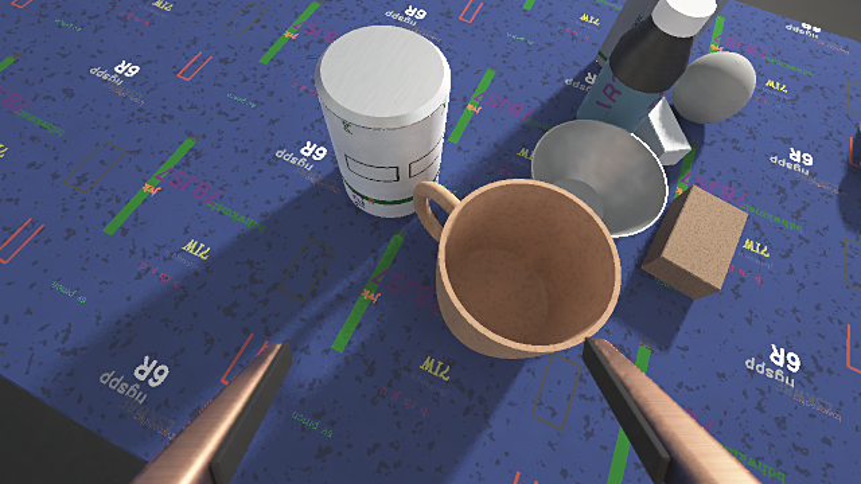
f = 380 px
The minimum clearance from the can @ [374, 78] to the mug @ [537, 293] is 0.6 centimetres.
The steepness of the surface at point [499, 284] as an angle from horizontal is 0°.
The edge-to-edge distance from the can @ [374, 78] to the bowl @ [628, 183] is 6.2 centimetres.
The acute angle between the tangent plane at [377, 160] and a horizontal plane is 90°.
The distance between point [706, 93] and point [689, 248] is 13.6 centimetres.
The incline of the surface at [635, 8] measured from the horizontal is 90°.
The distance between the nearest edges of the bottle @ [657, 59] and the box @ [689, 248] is 6.0 centimetres.
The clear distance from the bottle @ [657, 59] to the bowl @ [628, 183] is 1.2 centimetres.
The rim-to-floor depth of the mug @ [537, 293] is 8.2 centimetres.
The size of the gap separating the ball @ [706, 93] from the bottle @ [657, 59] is 4.5 centimetres.
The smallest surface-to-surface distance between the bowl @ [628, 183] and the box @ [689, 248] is 2.5 centimetres.
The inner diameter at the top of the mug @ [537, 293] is 8.8 centimetres.
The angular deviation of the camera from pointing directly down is 23°.
